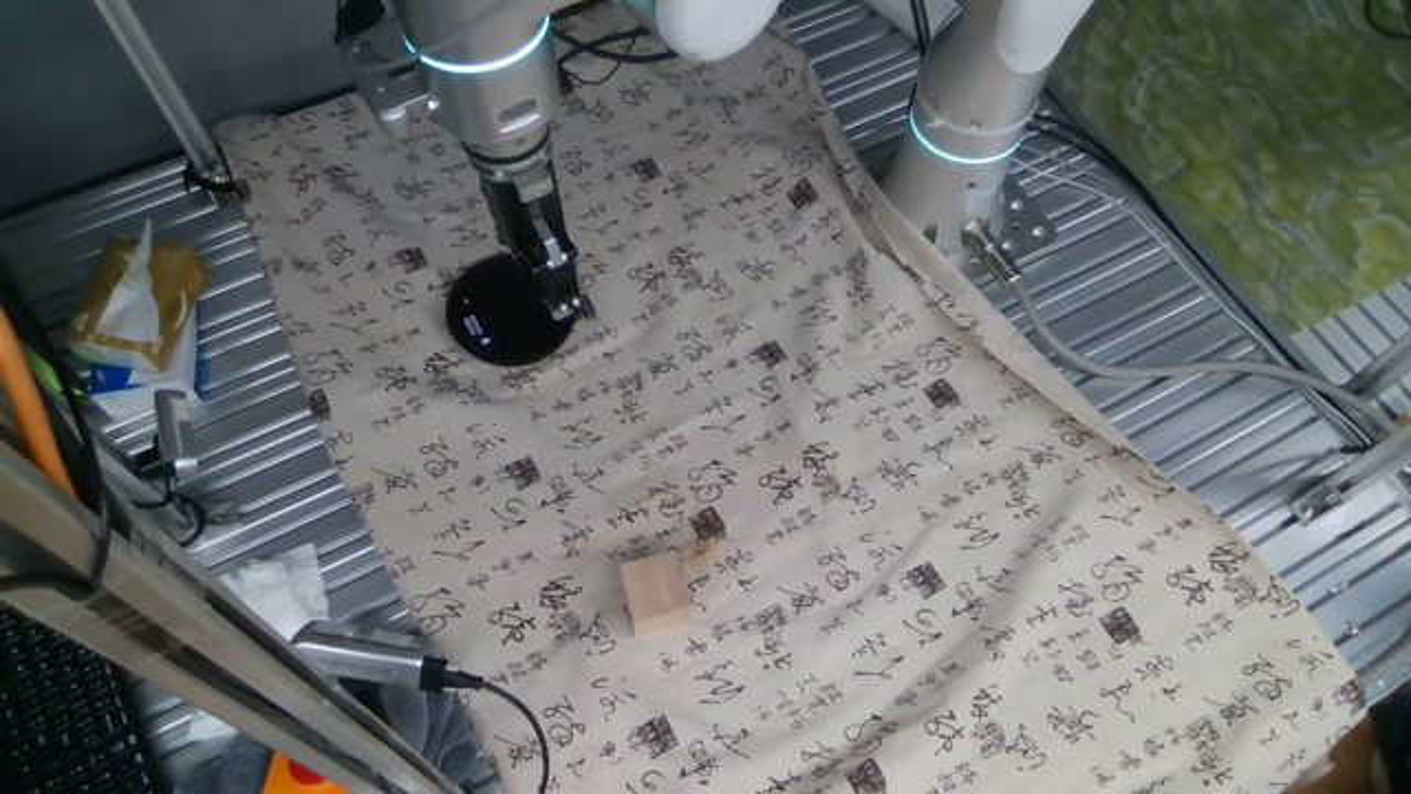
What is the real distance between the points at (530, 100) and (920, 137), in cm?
51.7
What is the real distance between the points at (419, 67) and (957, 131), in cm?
57.2
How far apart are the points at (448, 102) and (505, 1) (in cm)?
9.6
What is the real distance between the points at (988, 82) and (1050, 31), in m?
0.075
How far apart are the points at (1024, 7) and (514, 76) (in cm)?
46.0
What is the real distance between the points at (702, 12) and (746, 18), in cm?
3.9
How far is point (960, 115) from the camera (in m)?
1.029
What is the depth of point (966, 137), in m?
1.050
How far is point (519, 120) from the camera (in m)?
0.730
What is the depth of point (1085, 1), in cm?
91.7
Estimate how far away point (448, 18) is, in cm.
64.1
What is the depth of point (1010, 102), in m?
1.005
